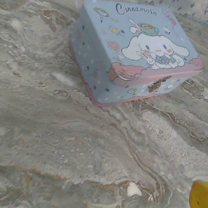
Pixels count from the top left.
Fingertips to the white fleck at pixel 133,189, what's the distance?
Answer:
18.4 centimetres.
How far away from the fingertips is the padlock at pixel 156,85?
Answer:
23.4 centimetres.
